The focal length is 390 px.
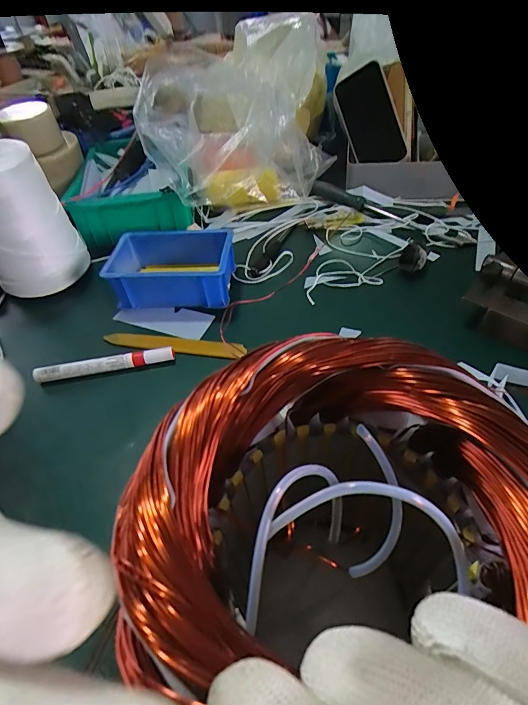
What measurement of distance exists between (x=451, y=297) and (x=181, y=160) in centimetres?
41.5

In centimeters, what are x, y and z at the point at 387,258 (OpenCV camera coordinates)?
(16.3, -12.4, 50.9)

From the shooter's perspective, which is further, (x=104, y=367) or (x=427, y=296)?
(x=427, y=296)

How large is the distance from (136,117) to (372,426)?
46.2 cm

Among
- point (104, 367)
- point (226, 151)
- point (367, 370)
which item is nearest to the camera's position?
point (367, 370)

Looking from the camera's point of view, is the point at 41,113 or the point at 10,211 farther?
the point at 41,113

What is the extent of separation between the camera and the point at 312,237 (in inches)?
22.35

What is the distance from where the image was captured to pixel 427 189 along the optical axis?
1.945ft

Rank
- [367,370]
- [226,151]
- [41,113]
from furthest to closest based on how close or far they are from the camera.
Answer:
[41,113], [226,151], [367,370]

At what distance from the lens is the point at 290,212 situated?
1.983ft

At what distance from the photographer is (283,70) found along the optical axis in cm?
59.9

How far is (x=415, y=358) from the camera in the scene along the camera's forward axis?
0.458 feet

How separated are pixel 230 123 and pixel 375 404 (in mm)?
719

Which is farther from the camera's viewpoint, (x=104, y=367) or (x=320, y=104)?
(x=320, y=104)

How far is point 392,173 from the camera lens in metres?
0.583

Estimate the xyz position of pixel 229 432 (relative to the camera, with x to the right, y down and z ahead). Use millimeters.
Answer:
(-13, 30, 144)

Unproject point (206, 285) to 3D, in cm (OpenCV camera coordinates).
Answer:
(-6.6, -7.6, 44.3)

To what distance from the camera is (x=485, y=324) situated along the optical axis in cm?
40.8

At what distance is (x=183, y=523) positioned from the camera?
11.8 cm

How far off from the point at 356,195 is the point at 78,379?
46.1 cm

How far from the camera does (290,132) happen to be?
0.552m

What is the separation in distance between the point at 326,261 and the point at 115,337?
0.917ft

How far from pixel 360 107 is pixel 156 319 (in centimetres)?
44.2
